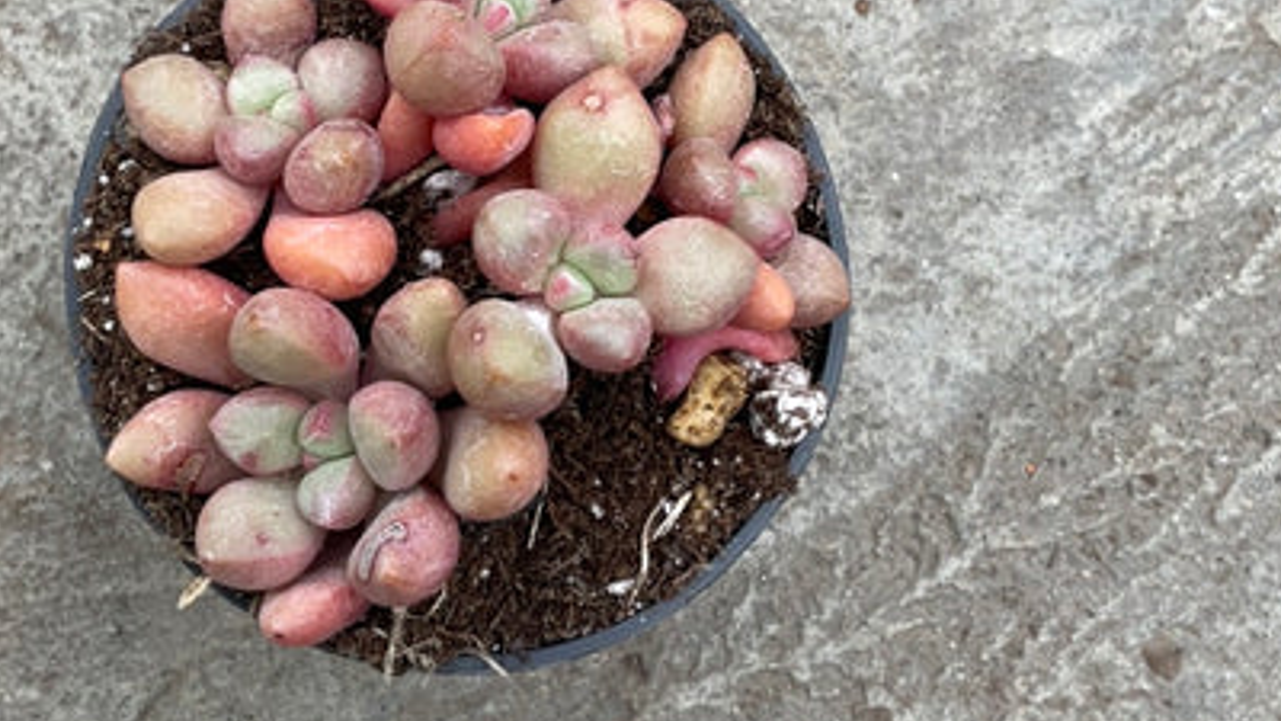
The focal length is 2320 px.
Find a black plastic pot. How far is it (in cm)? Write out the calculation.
Position in the image: (808, 142)
Endpoints: (161, 27), (808, 456)
Size in pixels = √((808 − 161)² + (456 − 27)²) = 776 px
Actual size ≈ 8.6 cm
Distance from the camera = focal length × actual size / size in pixels = 2320 × 8.6 / 776 = 25.7 cm
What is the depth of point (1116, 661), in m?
0.307
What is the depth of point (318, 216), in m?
0.221
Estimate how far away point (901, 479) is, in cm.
30.9
